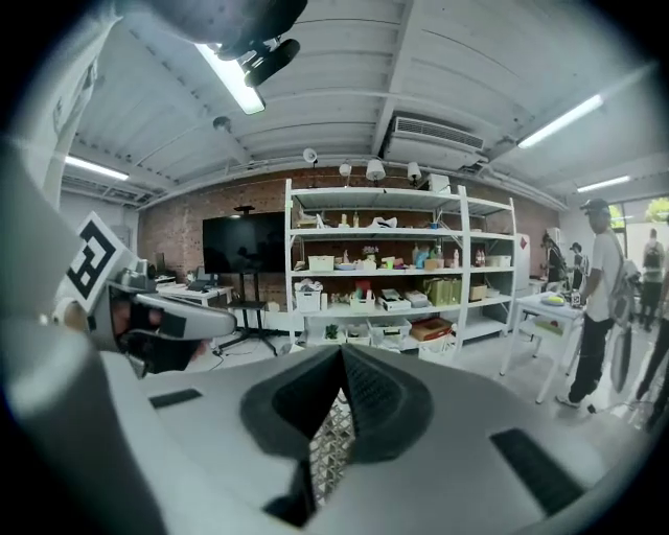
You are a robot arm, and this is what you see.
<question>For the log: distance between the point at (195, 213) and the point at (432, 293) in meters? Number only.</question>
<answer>3.92</answer>
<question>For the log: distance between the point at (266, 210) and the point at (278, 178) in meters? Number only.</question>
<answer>0.55</answer>
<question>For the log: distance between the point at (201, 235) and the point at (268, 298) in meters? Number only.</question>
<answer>1.69</answer>
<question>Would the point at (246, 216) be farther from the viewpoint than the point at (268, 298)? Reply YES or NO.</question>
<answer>NO</answer>
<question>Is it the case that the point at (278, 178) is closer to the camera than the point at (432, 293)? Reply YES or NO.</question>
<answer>NO</answer>
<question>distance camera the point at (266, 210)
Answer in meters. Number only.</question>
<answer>2.17</answer>
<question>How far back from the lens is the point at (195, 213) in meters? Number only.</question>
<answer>2.21</answer>
